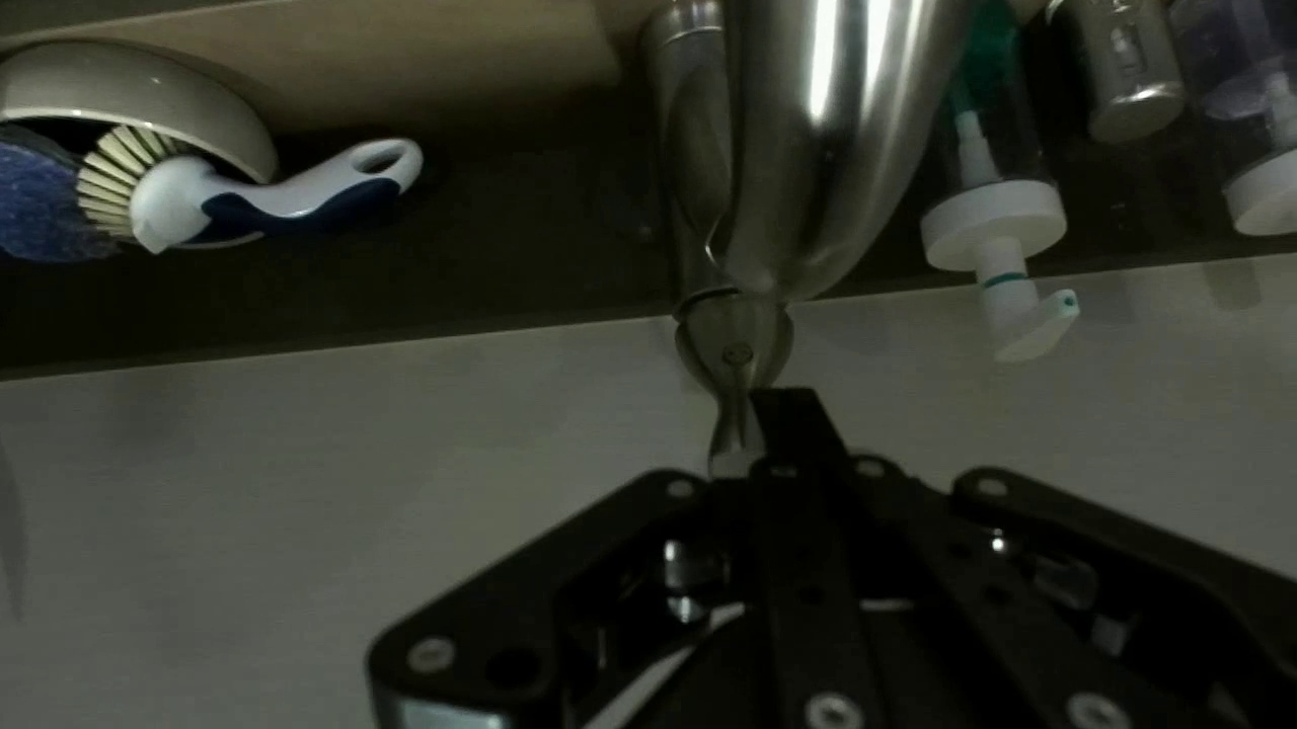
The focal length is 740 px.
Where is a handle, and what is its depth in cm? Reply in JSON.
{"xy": [353, 183], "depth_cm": 37.0}
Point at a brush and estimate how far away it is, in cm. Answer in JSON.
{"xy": [155, 195], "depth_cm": 35.2}
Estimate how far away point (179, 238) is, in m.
0.376
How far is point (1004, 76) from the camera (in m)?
0.333
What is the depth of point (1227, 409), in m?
0.394
